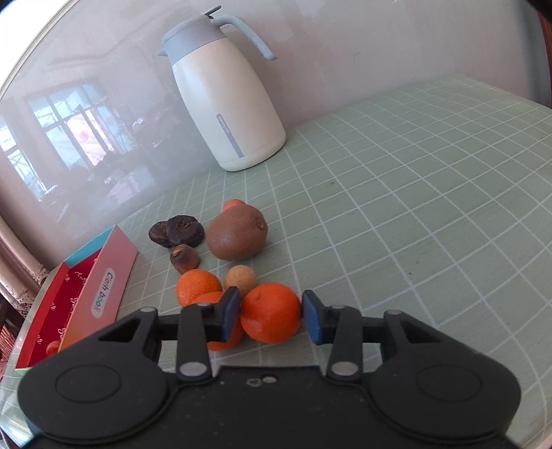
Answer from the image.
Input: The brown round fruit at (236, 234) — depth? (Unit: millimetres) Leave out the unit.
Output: 216
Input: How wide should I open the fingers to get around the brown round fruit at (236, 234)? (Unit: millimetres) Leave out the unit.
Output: 58
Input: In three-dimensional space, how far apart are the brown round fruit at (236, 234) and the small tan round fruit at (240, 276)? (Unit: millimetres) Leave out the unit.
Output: 39
